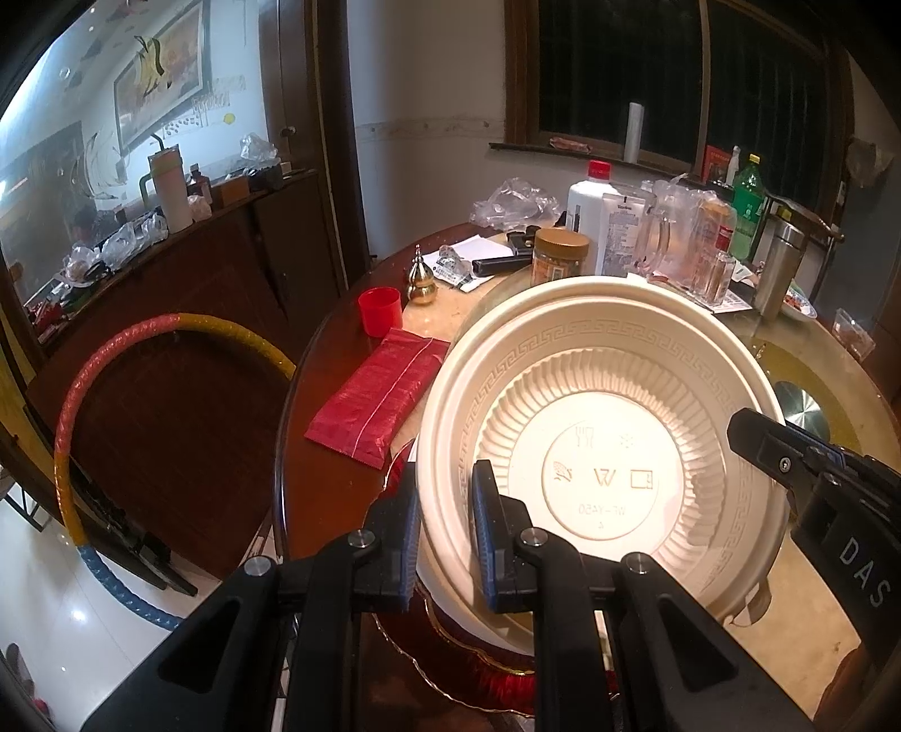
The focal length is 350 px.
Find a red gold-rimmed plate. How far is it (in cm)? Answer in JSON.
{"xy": [485, 670], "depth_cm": 12.4}
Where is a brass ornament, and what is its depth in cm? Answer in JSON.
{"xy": [423, 279], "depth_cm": 45.4}
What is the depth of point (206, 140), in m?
0.70
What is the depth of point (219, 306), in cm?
86.0
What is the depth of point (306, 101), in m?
0.94
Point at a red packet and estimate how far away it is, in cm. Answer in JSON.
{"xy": [383, 394], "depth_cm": 32.8}
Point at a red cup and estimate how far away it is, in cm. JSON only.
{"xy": [380, 310], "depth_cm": 40.2}
